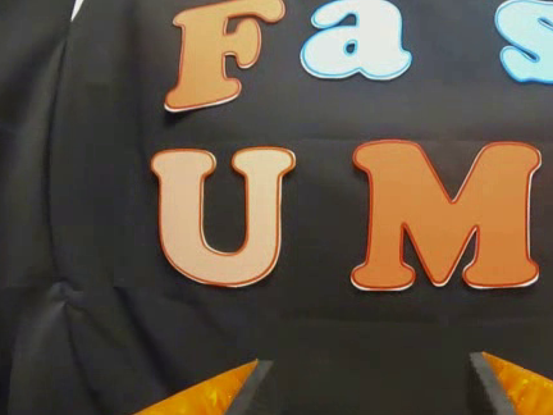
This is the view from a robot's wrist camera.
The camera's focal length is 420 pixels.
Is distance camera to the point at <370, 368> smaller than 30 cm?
nope
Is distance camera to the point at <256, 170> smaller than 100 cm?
yep
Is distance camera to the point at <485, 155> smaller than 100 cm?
yep
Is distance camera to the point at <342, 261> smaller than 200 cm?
yep
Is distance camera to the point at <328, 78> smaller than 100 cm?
yep
